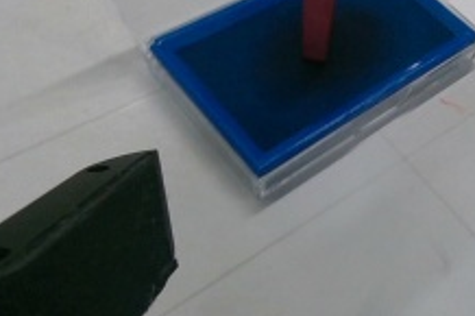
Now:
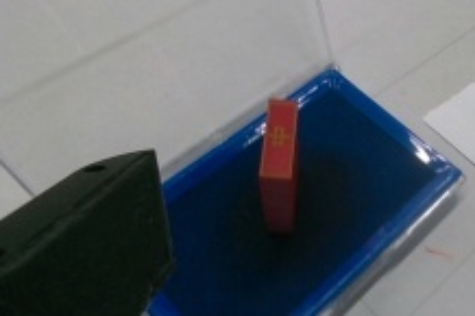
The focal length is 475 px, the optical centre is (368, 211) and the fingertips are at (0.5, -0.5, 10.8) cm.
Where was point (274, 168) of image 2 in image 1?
out of view
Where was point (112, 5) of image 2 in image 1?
out of view
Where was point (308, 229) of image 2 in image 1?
[338, 62]
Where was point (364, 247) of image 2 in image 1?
[388, 78]
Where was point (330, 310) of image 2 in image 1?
[352, 129]
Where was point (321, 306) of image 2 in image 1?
[346, 117]
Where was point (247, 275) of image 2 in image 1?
[283, 89]
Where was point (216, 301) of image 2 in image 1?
[255, 104]
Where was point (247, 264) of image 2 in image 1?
[283, 81]
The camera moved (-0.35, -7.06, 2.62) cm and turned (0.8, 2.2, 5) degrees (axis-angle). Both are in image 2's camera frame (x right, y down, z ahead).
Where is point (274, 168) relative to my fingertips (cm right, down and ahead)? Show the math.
In image 1: out of view, so can't triangulate
Depth ~ 15.1 cm
Right of the camera = (x - centre x) * depth / focal length = (274 - 368) * 15.1 / 475 = -3.0 cm
Down from the camera = (y - centre y) * depth / focal length = (168 - 211) * 15.1 / 475 = -1.4 cm
From the fingertips = (right, down, depth) - fingertips = (-3.0, -1.4, 15.1) - (0.5, -0.5, 10.8) = (-3.5, -0.9, 4.3) cm
Between the fingers? no
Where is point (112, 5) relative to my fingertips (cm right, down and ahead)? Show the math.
In image 1: out of view, so can't triangulate
Depth ~ 17.8 cm
Right of the camera = (x - centre x) * depth / focal length = (112 - 368) * 17.8 / 475 = -9.6 cm
Down from the camera = (y - centre y) * depth / focal length = (5 - 211) * 17.8 / 475 = -7.7 cm
From the fingertips = (right, down, depth) - fingertips = (-9.6, -7.7, 17.8) - (0.5, -0.5, 10.8) = (-10.1, -7.2, 7.0) cm
Between the fingers? no
